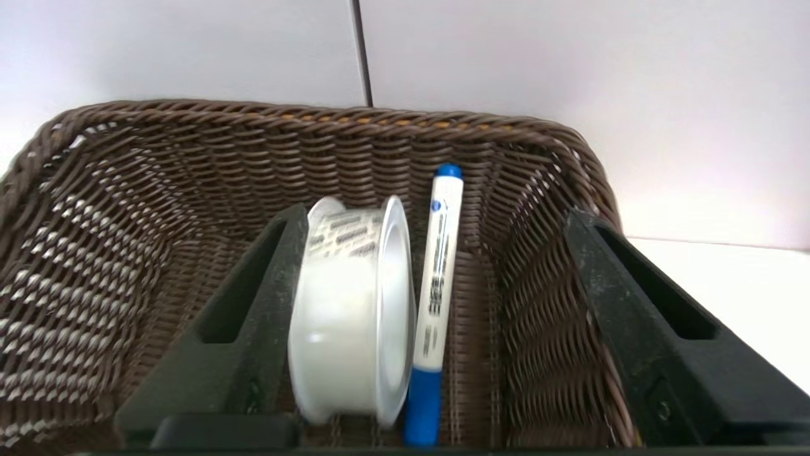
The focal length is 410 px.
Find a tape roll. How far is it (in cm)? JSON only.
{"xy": [348, 316], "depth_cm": 15.7}
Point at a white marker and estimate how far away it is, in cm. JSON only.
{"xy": [440, 273], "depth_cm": 21.6}
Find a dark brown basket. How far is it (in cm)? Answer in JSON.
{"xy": [159, 165], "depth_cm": 25.5}
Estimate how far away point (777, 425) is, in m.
0.065
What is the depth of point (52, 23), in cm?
20.4
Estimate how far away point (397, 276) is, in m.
0.206
